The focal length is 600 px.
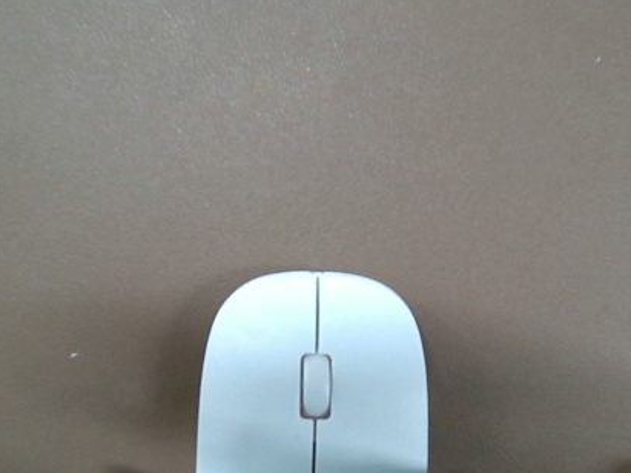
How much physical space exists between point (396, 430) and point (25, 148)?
4.78 inches

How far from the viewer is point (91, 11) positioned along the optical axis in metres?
0.157

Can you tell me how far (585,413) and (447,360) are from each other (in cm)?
4.3

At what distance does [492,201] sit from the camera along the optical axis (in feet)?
0.530

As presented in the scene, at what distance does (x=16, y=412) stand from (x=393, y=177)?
122 millimetres

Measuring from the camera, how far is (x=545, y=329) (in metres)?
0.163

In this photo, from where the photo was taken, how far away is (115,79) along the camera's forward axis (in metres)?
0.158

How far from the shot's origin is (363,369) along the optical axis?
14.6 centimetres

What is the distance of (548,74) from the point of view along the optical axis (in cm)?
16.1

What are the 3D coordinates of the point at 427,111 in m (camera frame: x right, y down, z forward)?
(0.030, -0.033, 0.160)

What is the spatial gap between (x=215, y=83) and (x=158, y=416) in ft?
0.301

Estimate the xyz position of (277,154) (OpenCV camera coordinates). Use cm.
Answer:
(-1.0, -2.2, 16.0)

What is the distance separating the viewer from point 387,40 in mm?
159

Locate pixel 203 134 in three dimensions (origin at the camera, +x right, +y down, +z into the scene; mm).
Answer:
(-30, -27, 159)

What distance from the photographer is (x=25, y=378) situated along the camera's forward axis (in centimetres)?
16.1

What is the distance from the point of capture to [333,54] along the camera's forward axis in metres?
0.159

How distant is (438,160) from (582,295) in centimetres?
5.5

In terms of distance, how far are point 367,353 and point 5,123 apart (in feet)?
0.368
